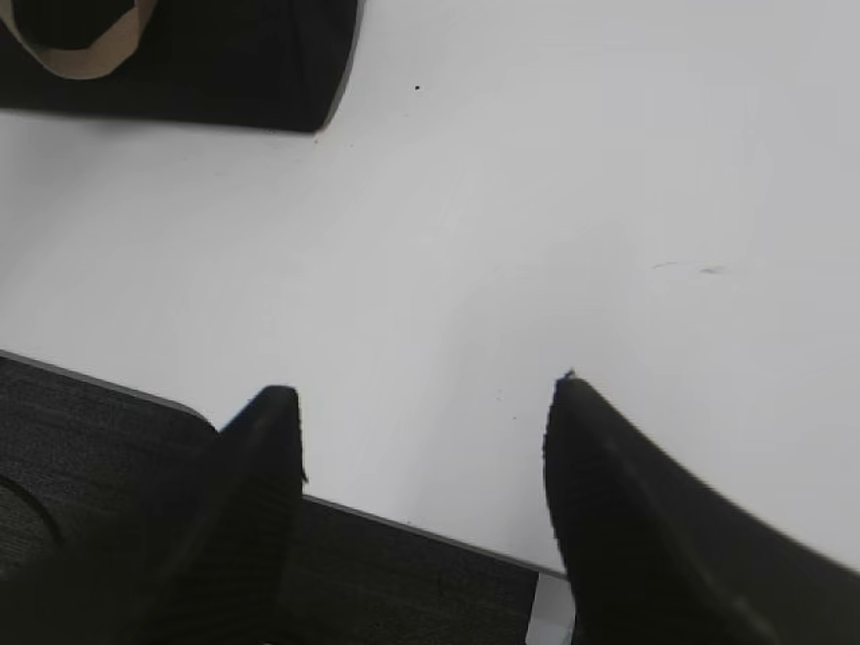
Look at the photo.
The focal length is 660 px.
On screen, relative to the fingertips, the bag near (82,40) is higher.
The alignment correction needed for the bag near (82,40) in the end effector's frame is 186 mm left and 50 mm up.
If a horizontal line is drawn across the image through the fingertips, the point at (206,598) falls below it.
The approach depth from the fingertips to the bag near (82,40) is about 302 mm.
